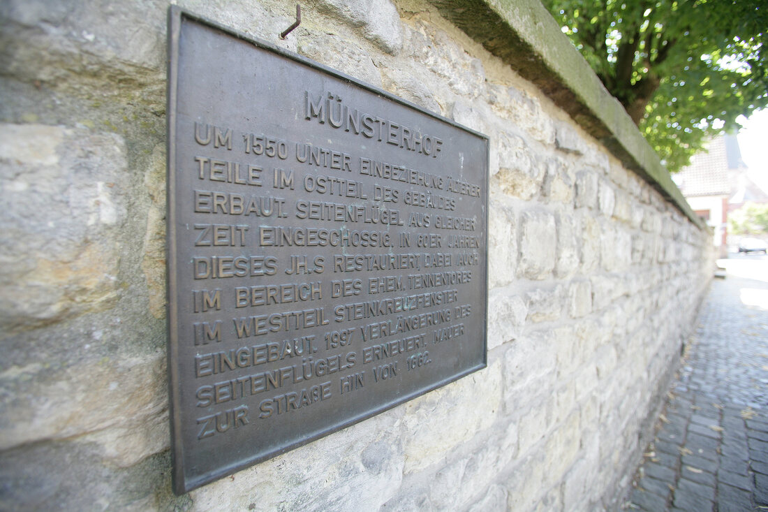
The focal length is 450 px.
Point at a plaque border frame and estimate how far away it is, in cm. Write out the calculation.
Location: (174, 346)
Edge pixels: (258, 462), (269, 43)
Size in the image = sqrt((269 - 258)^2 + (462 - 43)^2) = 419 px
Real size ≈ 41.0 cm
Depth = focal length * real size / size in the image = 450 * 41.0 / 419 = 44.0 cm
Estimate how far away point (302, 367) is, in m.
0.54
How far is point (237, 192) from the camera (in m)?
0.49
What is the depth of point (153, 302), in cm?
46.3
